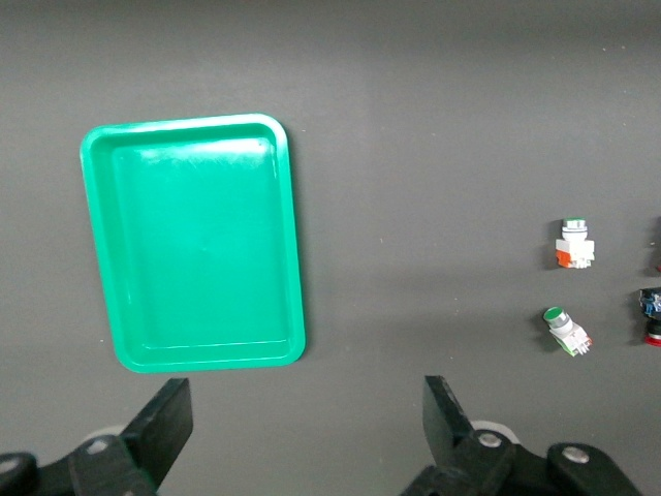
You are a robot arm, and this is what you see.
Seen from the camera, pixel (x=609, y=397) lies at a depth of 575 millimetres.
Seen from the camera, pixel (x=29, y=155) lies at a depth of 532 millimetres.
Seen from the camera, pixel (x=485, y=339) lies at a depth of 564 millimetres.
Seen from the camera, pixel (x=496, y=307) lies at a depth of 556 millimetres.
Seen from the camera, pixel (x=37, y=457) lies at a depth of 613 millimetres.
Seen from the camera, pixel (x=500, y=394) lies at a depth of 578 millimetres.
